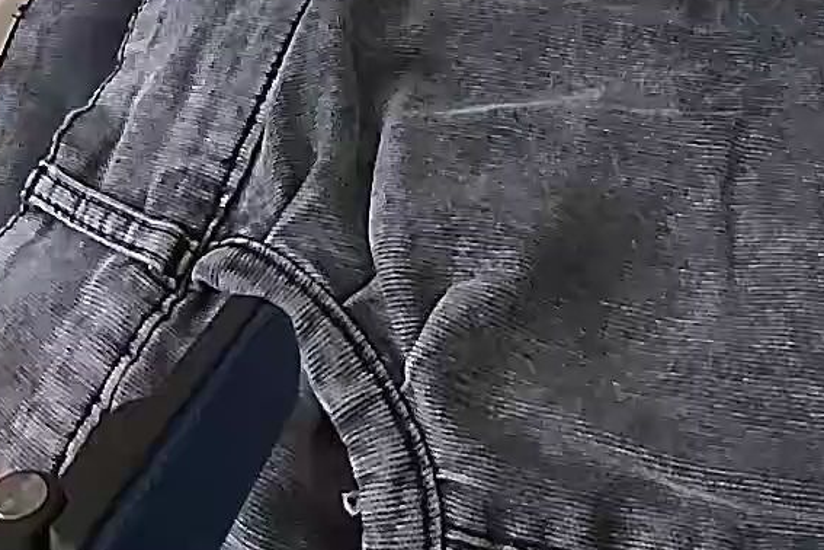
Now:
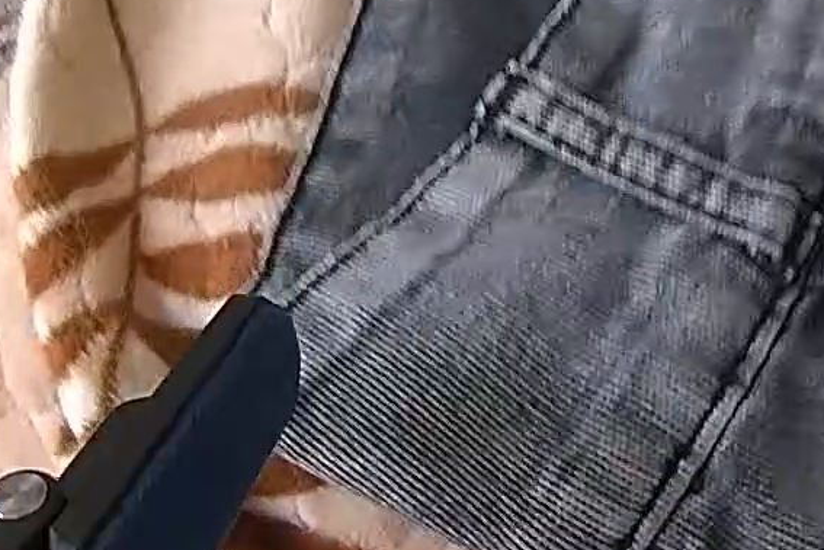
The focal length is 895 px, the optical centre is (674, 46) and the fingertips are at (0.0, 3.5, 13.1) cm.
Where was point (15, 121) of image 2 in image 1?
out of view
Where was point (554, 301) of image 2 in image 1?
[37, 307]
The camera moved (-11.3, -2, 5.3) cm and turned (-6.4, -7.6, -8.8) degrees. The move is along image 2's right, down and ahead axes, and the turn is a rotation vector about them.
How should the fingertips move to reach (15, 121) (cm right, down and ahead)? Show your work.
Same point in image 1: out of view, so can't triangulate
Estimated depth ≈ 14.5 cm
Right of the camera ≈ -13.4 cm
Down from the camera ≈ 1.5 cm
From the fingertips = (right, down, depth) - fingertips = (-13.4, 1.5, 14.5) - (0.0, 3.5, 13.1) = (-13.4, -2.0, 1.4) cm
Would closing now pinch that exact spot? no
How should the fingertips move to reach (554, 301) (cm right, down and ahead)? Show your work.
Same point in image 1: (37, 307)
Lens distortion: too large to triangulate
Estimated depth ≈ 13.4 cm
Right of the camera = (x - centre x) * depth / focal length = (554 - 674) * 13.4 / 895 = -1.8 cm
Down from the camera = (y - centre y) * depth / focal length = (301 - 46) * 13.4 / 895 = 3.8 cm
From the fingertips = (right, down, depth) - fingertips = (-1.8, 3.8, 13.4) - (0.0, 3.5, 13.1) = (-1.8, 0.3, 0.3) cm
Would closing now pinch that exact spot? yes
